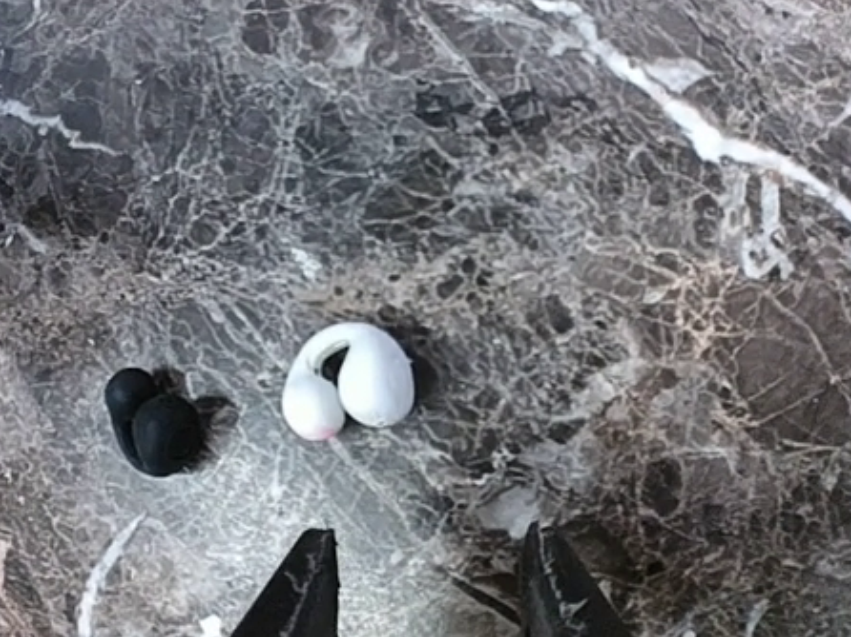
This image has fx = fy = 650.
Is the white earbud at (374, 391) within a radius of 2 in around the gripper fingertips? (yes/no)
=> Yes.
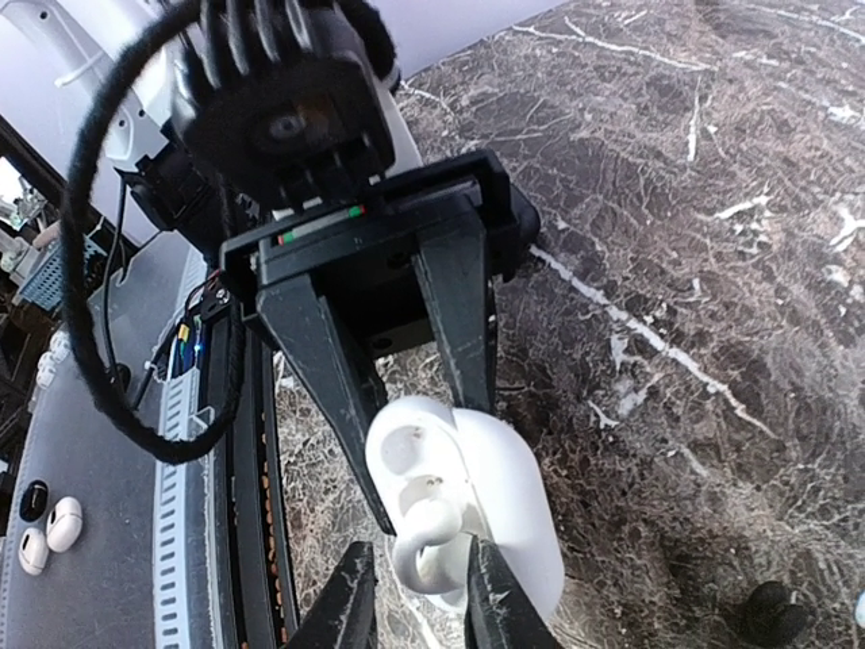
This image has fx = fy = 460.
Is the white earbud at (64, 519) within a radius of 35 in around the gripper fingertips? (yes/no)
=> Yes.
